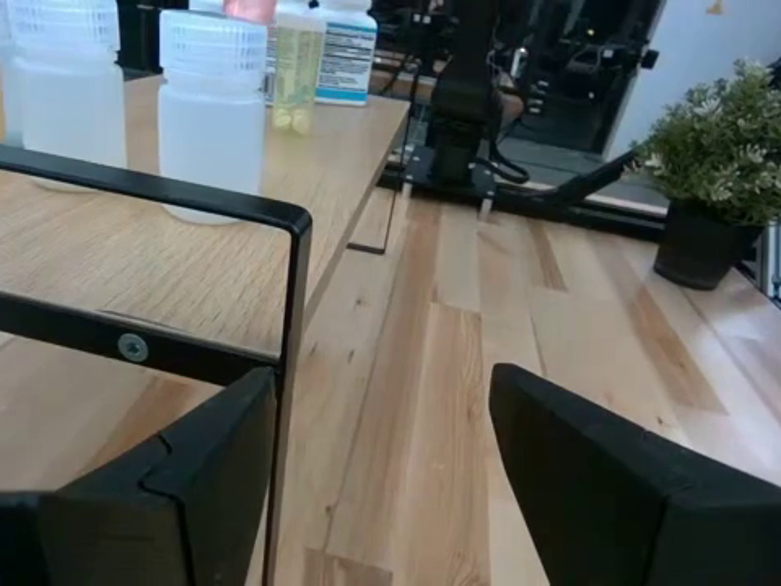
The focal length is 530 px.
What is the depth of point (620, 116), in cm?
329.8
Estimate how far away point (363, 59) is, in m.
0.38
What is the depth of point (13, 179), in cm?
18.6
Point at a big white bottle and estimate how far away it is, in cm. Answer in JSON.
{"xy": [62, 30], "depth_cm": 15.8}
